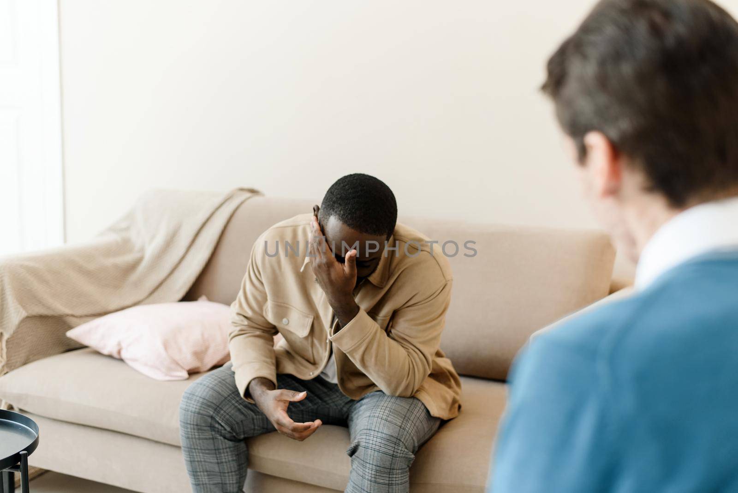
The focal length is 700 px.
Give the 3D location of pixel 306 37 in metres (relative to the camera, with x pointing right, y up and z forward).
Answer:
(-0.24, 0.80, 2.70)

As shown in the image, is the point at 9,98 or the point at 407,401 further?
the point at 9,98

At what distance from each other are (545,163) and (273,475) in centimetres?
137

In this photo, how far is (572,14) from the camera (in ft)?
7.59

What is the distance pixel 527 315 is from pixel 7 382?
1531mm

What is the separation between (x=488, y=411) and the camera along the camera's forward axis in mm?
1852

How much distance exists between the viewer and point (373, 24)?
2.58 metres

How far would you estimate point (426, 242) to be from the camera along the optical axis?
5.76 ft

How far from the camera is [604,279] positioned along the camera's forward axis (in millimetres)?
2094

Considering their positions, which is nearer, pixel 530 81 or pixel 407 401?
pixel 407 401

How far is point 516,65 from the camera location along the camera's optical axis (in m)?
2.41

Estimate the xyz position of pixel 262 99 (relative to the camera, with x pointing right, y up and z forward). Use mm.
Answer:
(-426, 587, 2811)

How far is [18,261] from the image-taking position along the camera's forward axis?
7.14ft

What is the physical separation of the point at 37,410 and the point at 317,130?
1.39 metres

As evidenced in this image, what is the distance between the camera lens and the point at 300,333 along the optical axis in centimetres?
177

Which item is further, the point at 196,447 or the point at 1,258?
the point at 1,258

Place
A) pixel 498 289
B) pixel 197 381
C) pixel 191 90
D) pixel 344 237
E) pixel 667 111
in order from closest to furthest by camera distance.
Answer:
pixel 667 111 < pixel 344 237 < pixel 197 381 < pixel 498 289 < pixel 191 90

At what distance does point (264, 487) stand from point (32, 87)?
7.41 feet

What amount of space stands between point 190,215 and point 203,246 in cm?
15

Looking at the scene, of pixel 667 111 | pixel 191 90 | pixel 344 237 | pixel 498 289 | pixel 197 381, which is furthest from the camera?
pixel 191 90

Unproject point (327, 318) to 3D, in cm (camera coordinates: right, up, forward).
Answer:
(-10, -18, 172)

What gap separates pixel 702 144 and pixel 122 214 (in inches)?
115

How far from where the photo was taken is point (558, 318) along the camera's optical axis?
2.07 meters
